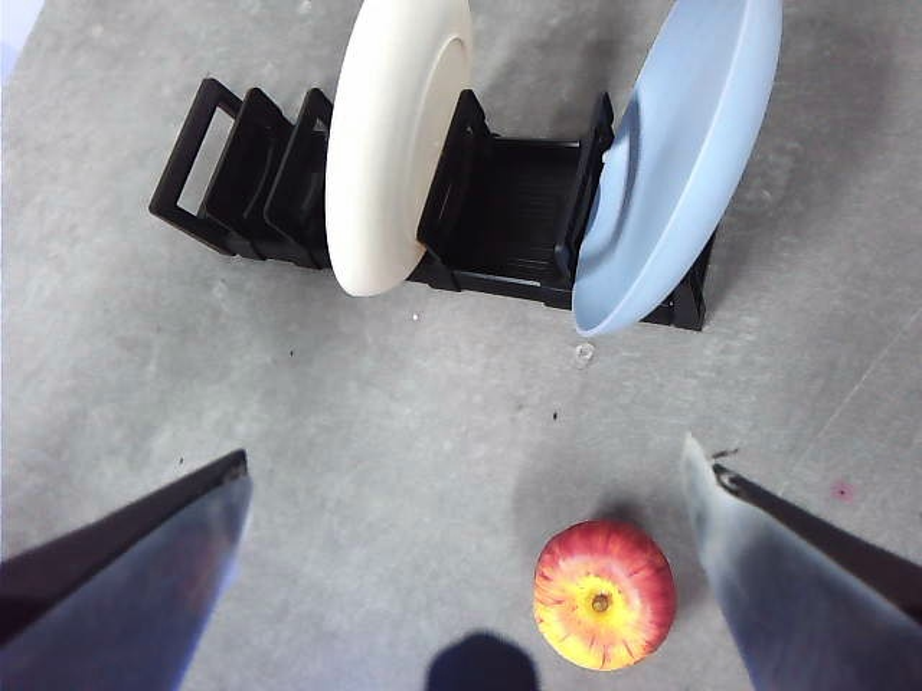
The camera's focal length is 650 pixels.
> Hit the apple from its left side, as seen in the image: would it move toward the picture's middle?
no
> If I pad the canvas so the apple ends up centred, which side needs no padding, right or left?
left
